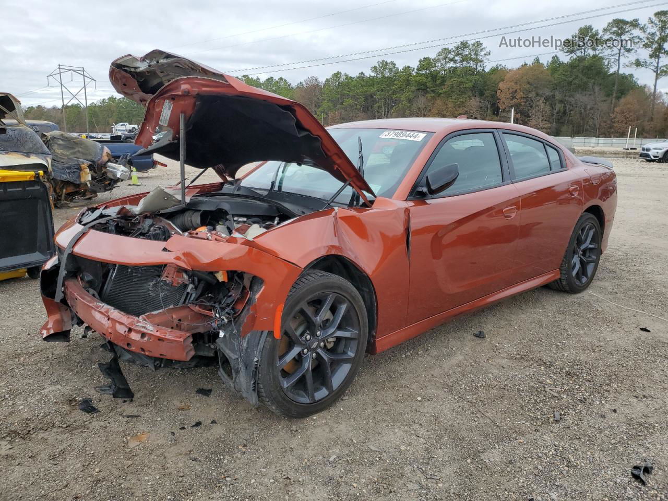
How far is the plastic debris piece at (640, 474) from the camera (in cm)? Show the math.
Edges: (630, 470), (653, 470)
Real size ≈ 11.1 cm
Apparent size = 653 - 630 = 23 px
Focal length ≈ 490 px
Depth = focal length * real size / apparent size = 490 * 11.1 / 23 = 236.5 cm
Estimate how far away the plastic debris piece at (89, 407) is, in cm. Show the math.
Edges: (79, 408), (97, 408)
Real size ≈ 11.0 cm
Apparent size = 97 - 79 = 18 px
Depth = focal length * real size / apparent size = 490 * 11.0 / 18 = 299.4 cm
